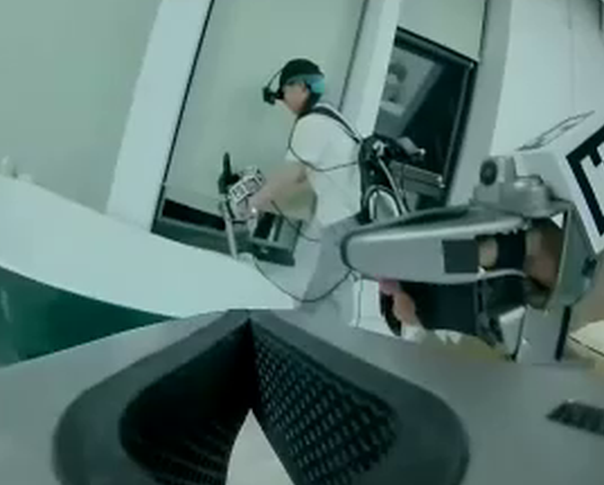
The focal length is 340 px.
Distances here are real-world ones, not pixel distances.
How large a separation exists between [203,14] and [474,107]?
1.678 meters

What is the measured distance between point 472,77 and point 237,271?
5.969 ft

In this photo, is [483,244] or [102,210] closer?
[483,244]

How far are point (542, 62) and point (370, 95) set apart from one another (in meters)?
1.275

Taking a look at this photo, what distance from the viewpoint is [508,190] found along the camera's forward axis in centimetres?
21.5

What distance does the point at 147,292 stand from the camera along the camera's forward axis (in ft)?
4.353

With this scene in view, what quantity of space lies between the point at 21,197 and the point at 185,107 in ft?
2.843

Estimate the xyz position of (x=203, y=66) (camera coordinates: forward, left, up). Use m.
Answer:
(1.459, 0.470, 0.849)

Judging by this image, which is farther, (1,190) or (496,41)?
(496,41)

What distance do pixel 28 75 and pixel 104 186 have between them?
0.691m

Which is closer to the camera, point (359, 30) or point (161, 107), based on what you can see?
point (161, 107)

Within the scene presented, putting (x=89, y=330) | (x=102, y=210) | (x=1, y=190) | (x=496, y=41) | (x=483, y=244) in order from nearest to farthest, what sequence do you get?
(x=483, y=244) → (x=89, y=330) → (x=1, y=190) → (x=102, y=210) → (x=496, y=41)

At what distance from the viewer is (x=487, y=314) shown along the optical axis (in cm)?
21.8

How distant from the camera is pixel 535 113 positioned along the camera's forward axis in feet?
6.040

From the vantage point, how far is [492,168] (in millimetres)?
234

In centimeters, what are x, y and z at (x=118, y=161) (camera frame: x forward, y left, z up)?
(132.9, 80.4, 32.9)

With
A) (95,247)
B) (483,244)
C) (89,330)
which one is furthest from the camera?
(95,247)

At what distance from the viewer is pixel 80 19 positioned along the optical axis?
1.171 meters

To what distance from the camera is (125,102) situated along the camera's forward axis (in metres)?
1.380

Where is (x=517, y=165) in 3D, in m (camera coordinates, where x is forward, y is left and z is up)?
(0.222, -0.152, 0.046)

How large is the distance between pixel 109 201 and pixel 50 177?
38.7 cm

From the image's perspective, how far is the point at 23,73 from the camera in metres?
1.173

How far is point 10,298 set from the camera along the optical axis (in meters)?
0.710
